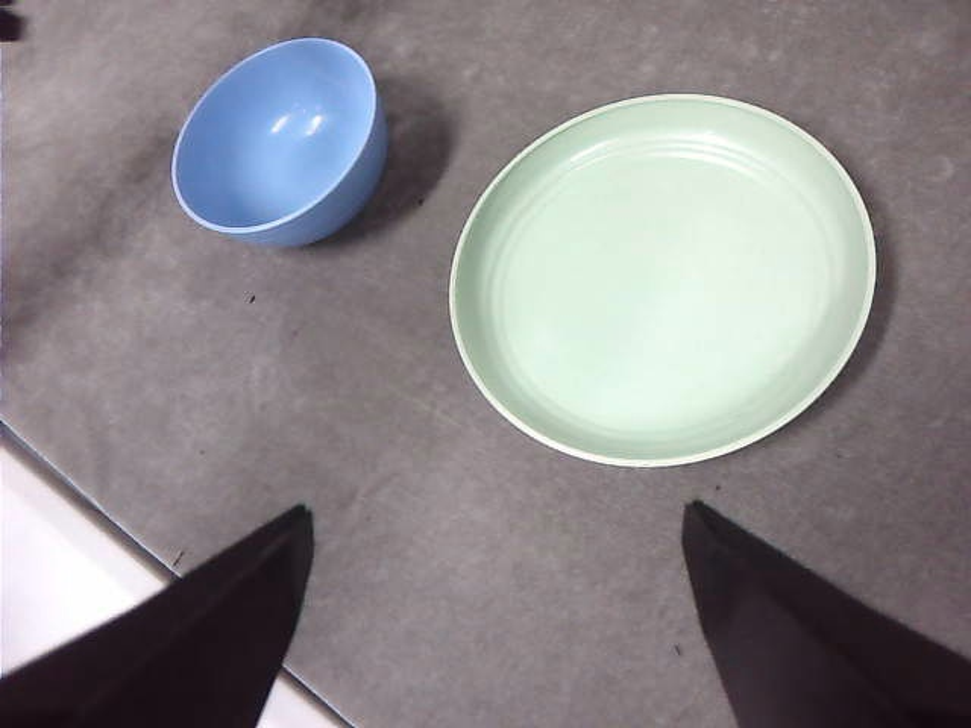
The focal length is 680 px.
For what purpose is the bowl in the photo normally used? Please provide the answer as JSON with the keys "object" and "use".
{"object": "bowl", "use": "holding or serving food"}
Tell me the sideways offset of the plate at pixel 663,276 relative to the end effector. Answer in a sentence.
It comes to 86 millimetres to the right.
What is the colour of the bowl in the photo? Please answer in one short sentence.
The bowl is blue.
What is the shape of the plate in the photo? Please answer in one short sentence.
The plate is round.
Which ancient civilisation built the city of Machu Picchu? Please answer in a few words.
The Inca civilisation
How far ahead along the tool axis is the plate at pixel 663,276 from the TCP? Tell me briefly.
244 millimetres.
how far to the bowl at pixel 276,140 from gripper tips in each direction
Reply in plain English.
148 millimetres to the left, 44 millimetres up and 378 millimetres forward from the fingertips.
